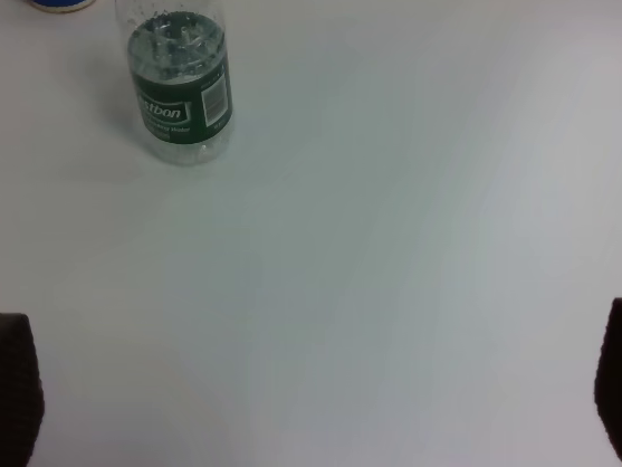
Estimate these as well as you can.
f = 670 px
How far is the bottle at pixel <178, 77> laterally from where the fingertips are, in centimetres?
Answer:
left by 7.4
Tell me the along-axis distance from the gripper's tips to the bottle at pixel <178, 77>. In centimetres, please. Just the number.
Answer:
28.0
